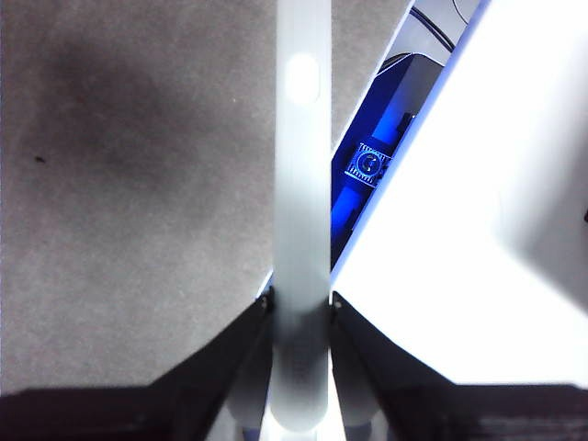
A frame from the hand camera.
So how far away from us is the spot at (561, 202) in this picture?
280 mm
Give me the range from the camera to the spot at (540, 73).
269 mm
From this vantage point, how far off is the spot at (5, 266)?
254 mm
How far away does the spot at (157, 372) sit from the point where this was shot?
271 mm
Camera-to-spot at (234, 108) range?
255 mm
